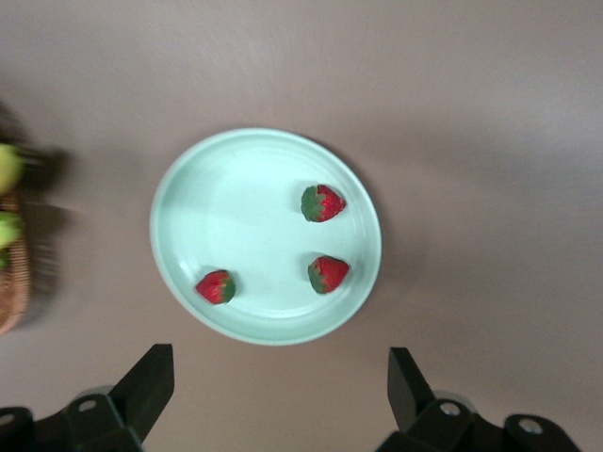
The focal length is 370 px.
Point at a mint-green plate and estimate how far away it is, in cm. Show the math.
Location: (224, 212)
Edges: (155, 199), (377, 273)
Apparent span = √((377 − 155)² + (273 − 199)²) = 234 px
Real span ≈ 19.9 cm
Distance = focal length × real span ÷ apparent span = 370 × 19.9 ÷ 234 = 31.5 cm
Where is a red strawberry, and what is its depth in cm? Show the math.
Location: (321, 202)
Edges: (301, 203), (345, 203)
Apparent span = 345 − 301 = 44 px
Real span ≈ 3.6 cm
Distance = focal length × real span ÷ apparent span = 370 × 3.6 ÷ 44 = 30.3 cm
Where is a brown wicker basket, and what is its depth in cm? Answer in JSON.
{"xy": [15, 280], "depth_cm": 34.8}
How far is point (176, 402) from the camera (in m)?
0.425
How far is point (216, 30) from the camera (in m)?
0.280
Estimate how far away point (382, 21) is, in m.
0.265
